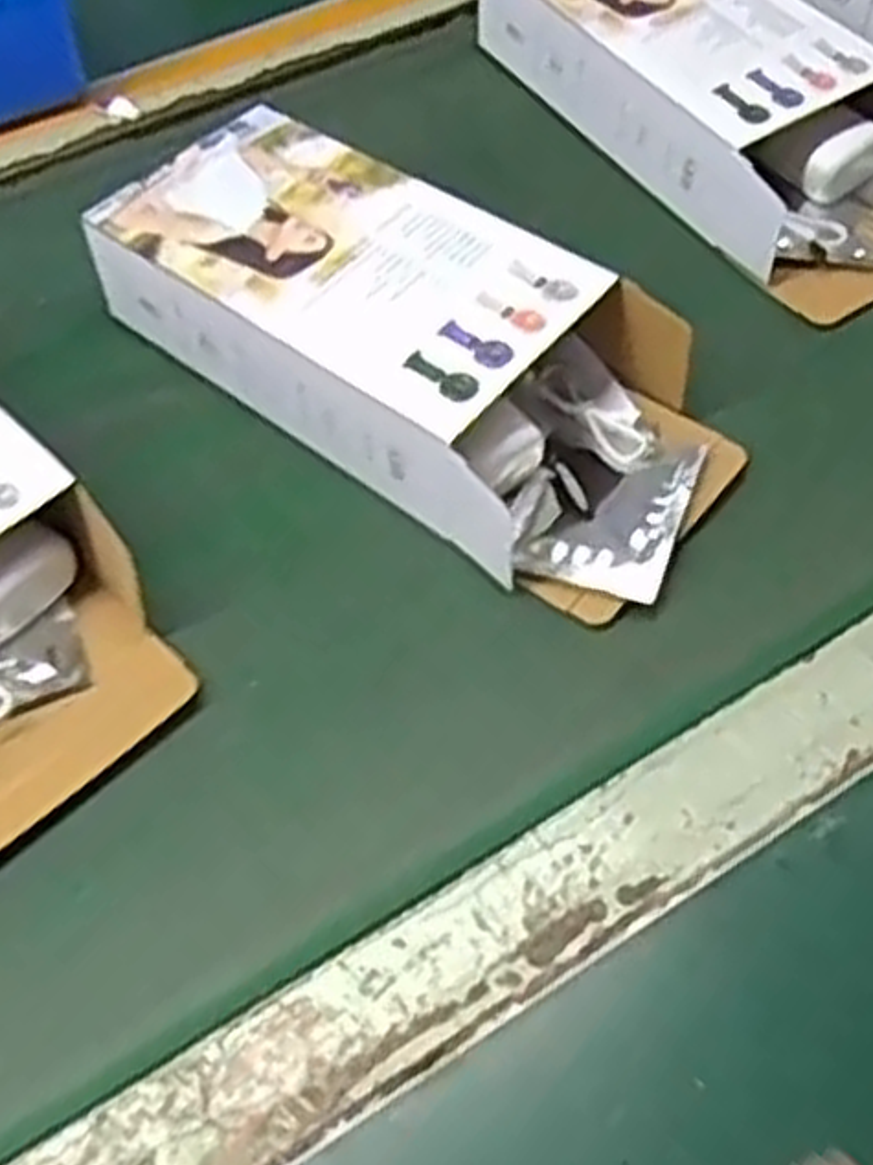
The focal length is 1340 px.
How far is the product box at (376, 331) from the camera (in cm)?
51.2
